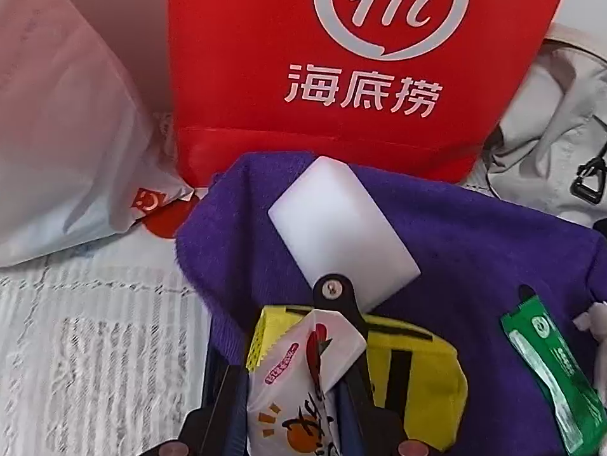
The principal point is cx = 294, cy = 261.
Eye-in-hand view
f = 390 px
- Where would the yellow pouch be in the camera's coordinate system (x right, y down, z forward)? Give x, y, z in centimetres.
= (6.3, 5.0, 18.1)
